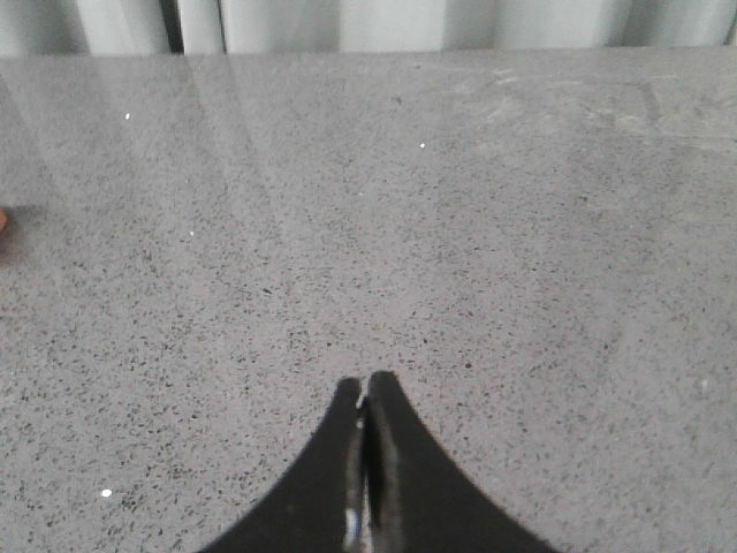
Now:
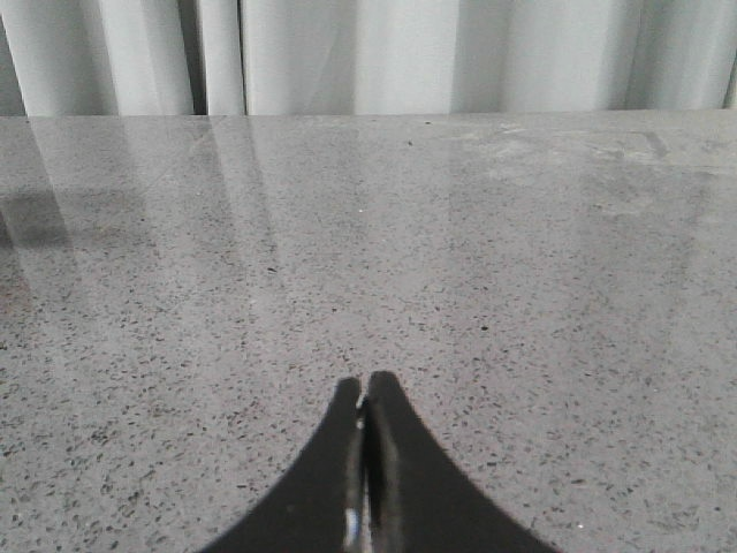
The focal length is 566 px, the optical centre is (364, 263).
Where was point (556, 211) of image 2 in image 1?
[543, 205]
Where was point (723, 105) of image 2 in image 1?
[725, 41]
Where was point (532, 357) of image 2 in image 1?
[509, 404]
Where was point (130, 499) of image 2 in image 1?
out of view
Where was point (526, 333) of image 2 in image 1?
[505, 373]
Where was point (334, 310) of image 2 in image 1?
[329, 345]
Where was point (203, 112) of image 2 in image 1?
[179, 49]
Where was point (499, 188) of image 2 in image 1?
[488, 171]
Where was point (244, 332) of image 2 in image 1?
[246, 375]
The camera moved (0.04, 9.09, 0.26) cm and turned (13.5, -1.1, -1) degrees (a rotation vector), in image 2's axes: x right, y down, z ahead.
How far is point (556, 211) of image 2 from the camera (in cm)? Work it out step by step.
In image 1: (543, 205)
Lens distortion: small
Corrected for the turn = (543, 205) rotated by (-13.5, 1.1, 1) degrees = (556, 342)
Parallax in y = 342 - 211 = 131 px
Pixels from centre = 342 - 263 = 79 px
Depth = (focal length * move down - pixels from centre * move ahead) / parallax = (566 * 9.09 - 79 * 0.26) / 131 = (5144.94 - 20.54) / 131 = 5124.4 / 131 = 39.1 cm
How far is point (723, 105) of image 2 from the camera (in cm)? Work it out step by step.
In image 1: (725, 41)
Lens distortion: small
Corrected for the turn = (725, 41) rotated by (-13.5, 1.1, 1) degrees = (721, 189)
Parallax in y = 189 - 105 = 84 px
Pixels from centre = 189 - 263 = -74 px
Depth = (focal length * move down - pixels from centre * move ahead) / parallax = (566 * 9.09 - (-74) * 0.26) / 84 = (5144.94 - (-19.24)) / 84 = 5164.18 / 84 = 61.5 cm
